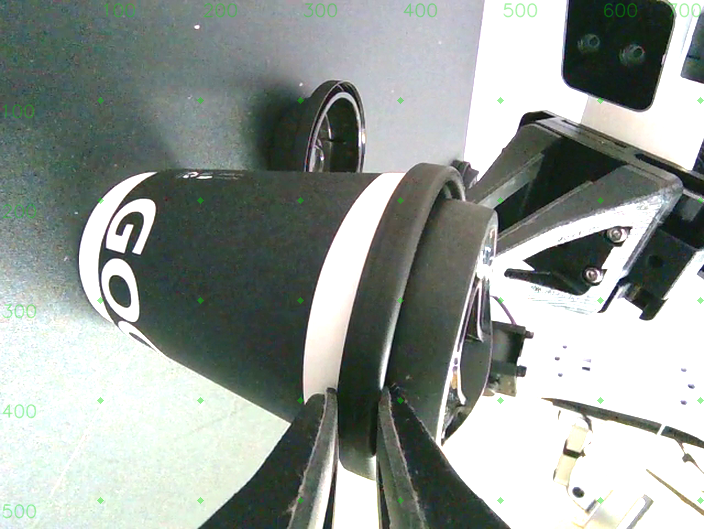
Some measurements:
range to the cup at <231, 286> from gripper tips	4.1 cm
